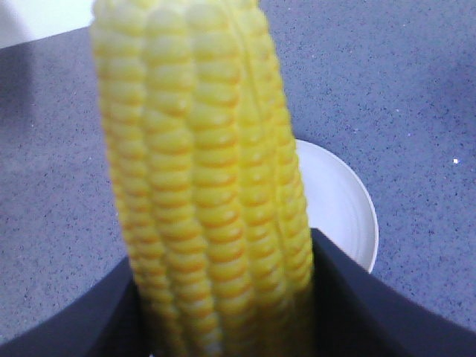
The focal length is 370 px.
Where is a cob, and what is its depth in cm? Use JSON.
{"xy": [201, 143], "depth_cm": 7.6}
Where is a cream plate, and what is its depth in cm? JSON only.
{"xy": [341, 210], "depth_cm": 39.0}
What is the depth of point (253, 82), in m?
0.078
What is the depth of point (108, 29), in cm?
7.3
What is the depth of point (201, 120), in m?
0.074
